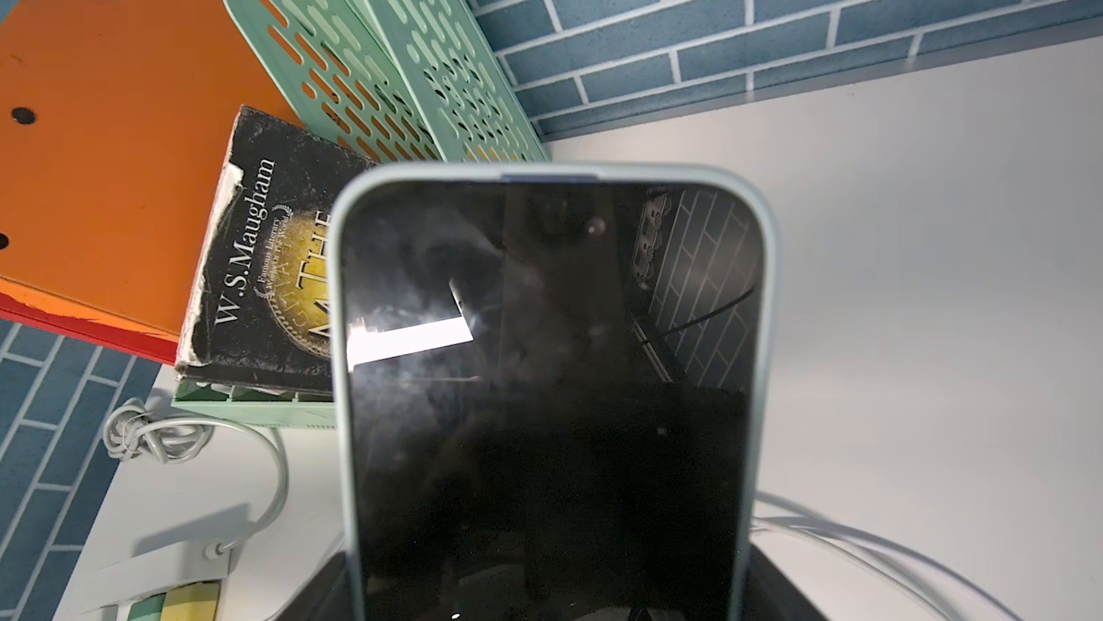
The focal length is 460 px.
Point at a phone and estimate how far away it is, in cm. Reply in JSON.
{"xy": [532, 407], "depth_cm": 8.3}
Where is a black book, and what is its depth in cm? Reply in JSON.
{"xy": [256, 329], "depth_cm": 27.3}
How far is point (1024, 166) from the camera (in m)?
0.320
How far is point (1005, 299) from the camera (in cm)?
29.4
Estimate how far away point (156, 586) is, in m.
0.399
